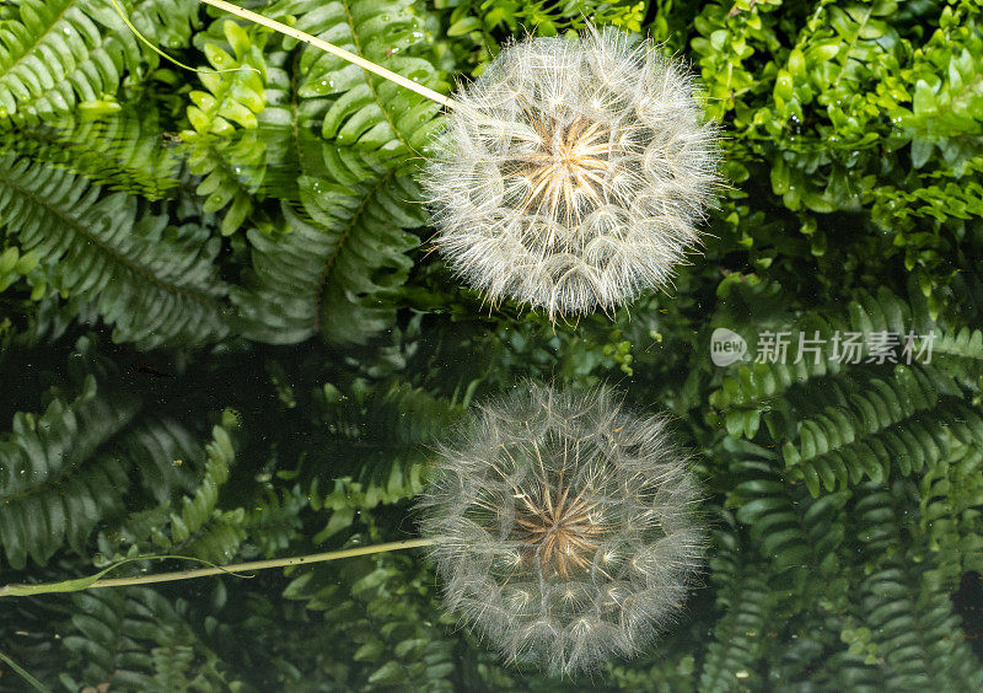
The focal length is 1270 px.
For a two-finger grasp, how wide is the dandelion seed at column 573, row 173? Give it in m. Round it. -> Best guess: 0.07 metres.
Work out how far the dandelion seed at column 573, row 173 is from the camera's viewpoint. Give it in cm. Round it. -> It's about 31 centimetres away.
